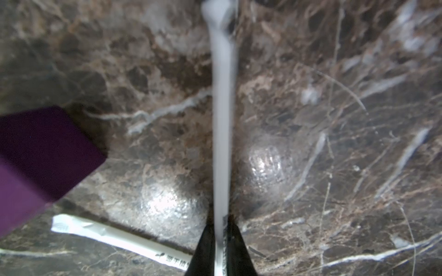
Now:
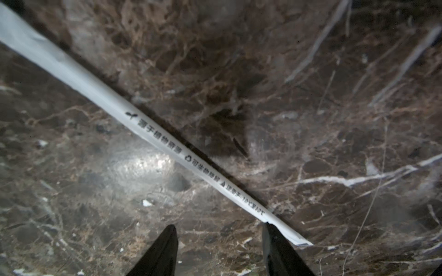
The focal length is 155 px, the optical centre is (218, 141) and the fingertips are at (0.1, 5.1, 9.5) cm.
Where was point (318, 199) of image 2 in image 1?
[348, 275]
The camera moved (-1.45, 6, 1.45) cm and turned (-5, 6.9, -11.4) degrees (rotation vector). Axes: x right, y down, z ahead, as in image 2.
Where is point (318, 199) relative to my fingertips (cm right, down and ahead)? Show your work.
Same point in image 1: (348, 275)
Lens distortion: small
Without the rotation = (348, 275) rotated by (5, -6.9, 11.4) degrees = (289, 262)
Parallax in y = 262 − 199 = 63 px
Pixels from centre = 262 − 141 = 121 px
Depth = (focal length × move down − pixels from centre × move ahead) ÷ parallax = (155 × 6 − 121 × 1.45) ÷ 63 = (930 − 175.45) ÷ 63 = 754.55 ÷ 63 = 12.0 cm
Right of the camera ≈ 7.7 cm
Down from the camera ≈ 4.2 cm
Offset = (right, down, depth) − fingertips = (7.7, 4.2, 12.0) − (0.1, 5.1, 9.5) = (7.6, -0.9, 2.5) cm
Between the fingers? no
